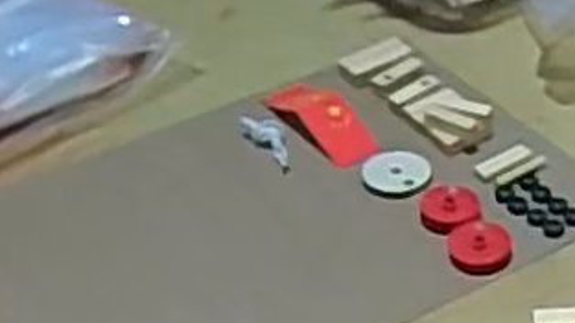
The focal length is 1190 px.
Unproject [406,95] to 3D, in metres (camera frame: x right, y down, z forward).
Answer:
(0.063, -0.035, 0.628)

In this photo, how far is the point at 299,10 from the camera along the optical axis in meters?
0.754

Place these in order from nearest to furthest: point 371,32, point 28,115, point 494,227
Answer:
point 494,227 → point 28,115 → point 371,32

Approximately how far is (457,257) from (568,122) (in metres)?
0.123

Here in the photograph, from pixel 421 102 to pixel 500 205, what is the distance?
85 millimetres

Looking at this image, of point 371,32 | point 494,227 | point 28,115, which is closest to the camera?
point 494,227

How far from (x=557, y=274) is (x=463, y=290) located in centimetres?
4.1

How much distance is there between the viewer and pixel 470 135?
0.599 m

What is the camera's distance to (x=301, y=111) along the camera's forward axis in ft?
2.012

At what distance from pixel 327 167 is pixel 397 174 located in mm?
39

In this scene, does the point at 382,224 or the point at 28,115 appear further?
the point at 28,115

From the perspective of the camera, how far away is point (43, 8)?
707mm

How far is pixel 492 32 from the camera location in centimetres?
68.5

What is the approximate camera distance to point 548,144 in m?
0.584

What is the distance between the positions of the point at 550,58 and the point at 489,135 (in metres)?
0.079

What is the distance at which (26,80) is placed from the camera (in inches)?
25.52

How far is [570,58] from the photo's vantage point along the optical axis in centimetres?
64.3

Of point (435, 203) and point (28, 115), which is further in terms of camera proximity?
point (28, 115)

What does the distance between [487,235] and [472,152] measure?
0.070m

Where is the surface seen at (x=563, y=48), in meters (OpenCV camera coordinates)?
(0.151, -0.062, 0.646)

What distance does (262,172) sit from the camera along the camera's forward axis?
1.993ft

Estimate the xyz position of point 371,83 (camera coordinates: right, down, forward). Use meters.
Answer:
(0.045, -0.041, 0.636)

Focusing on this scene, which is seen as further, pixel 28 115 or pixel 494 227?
pixel 28 115
